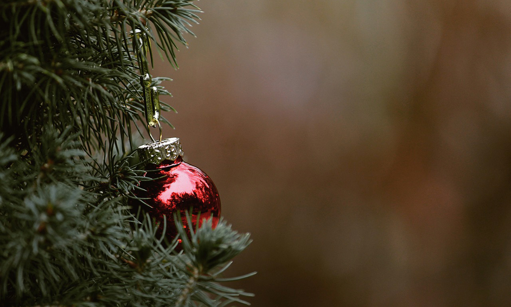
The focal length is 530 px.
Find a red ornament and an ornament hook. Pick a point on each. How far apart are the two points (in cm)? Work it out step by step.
Red ornament: pixel (174, 187), depth: about 20.2 cm
Ornament hook: pixel (147, 87), depth: about 21.0 cm
Gap across the image: about 4.1 cm
Depth gap = 21.0 - 20.2 = 0.8 cm
Total distance = sqrt(gap across the image^2 + depth gap^2) = sqrt(4.1^2 + 0.8^2) = 4.2 cm
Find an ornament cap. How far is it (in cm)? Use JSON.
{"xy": [160, 151], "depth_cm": 20.4}
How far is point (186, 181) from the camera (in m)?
0.205
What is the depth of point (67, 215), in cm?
14.6
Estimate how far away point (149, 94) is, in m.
0.212
